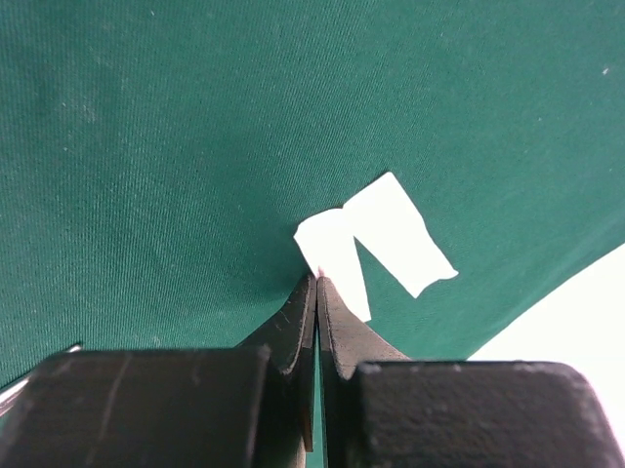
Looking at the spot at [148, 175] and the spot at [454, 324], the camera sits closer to the spot at [148, 175].
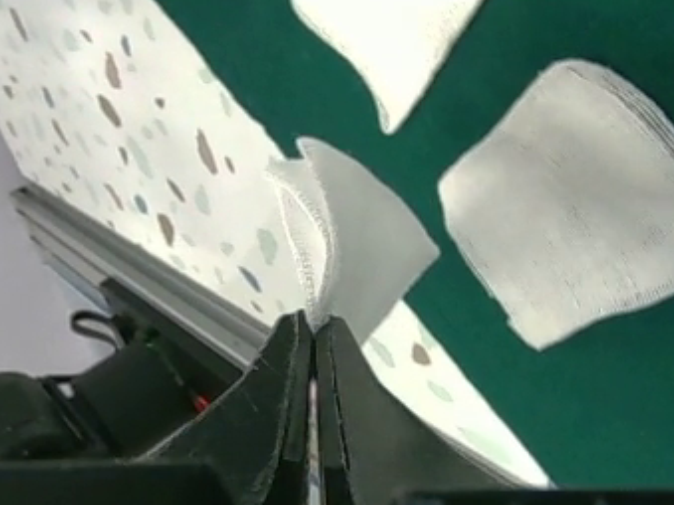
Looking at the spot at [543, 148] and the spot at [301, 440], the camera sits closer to the spot at [301, 440].
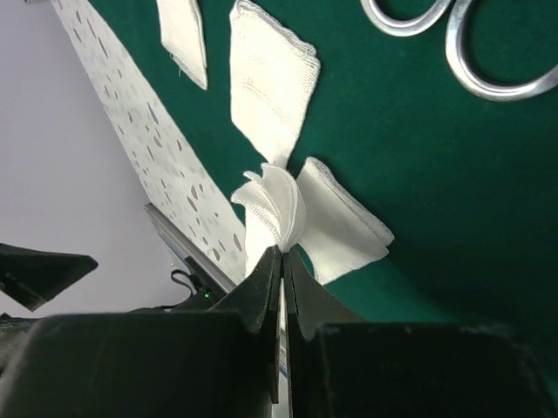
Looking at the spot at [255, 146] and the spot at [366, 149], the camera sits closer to the spot at [366, 149].
